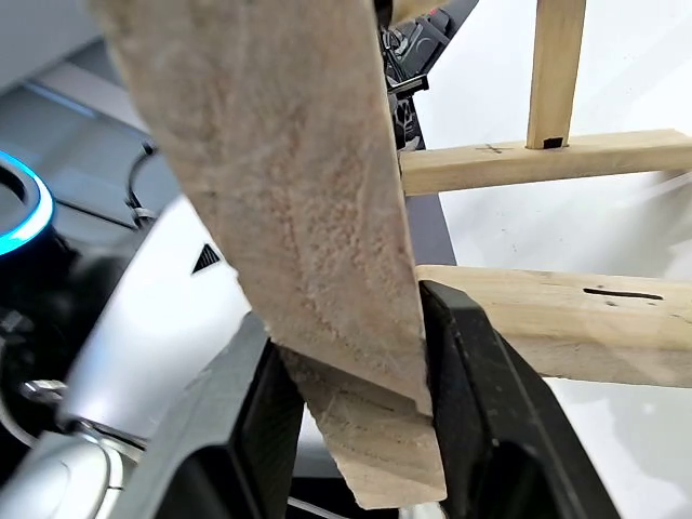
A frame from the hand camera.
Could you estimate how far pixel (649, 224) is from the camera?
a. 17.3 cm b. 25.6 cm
b. 25.6 cm
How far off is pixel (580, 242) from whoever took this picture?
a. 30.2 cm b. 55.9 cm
a. 30.2 cm
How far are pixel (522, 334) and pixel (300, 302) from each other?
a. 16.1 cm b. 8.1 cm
b. 8.1 cm
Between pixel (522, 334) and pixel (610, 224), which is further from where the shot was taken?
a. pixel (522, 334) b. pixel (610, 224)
b. pixel (610, 224)
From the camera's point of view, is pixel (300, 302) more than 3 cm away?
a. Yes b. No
a. Yes
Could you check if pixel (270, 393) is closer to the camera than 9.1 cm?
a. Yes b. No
a. Yes
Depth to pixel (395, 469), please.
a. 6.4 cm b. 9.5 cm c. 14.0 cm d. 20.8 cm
b. 9.5 cm
